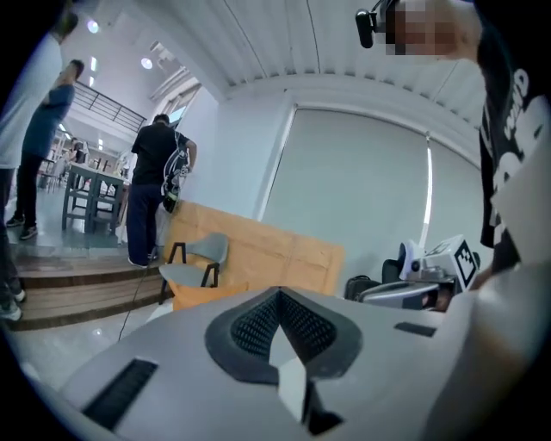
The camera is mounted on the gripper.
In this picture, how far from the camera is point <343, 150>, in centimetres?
118.8cm
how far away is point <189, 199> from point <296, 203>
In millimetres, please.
1325mm
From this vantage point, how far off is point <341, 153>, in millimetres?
1192mm
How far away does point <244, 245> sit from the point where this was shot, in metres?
1.146m
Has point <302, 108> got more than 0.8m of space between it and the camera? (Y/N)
Y
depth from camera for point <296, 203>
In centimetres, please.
127.7cm
